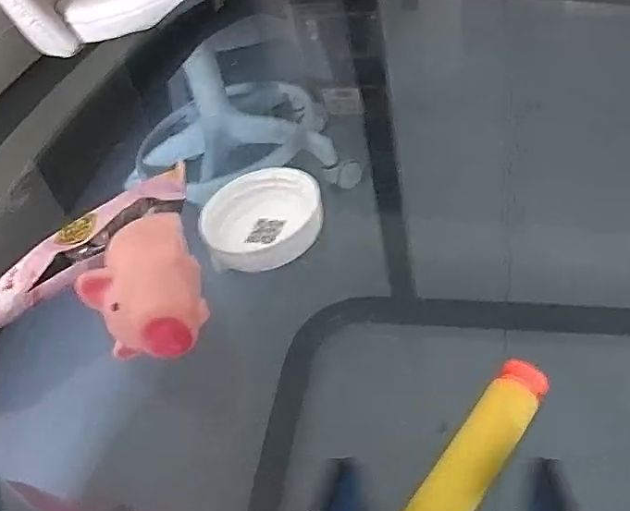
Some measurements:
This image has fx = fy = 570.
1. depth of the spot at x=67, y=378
That's 17.6 cm.
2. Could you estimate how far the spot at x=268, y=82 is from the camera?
It's 29.3 cm away.
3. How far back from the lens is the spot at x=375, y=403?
Approximately 14.4 cm.
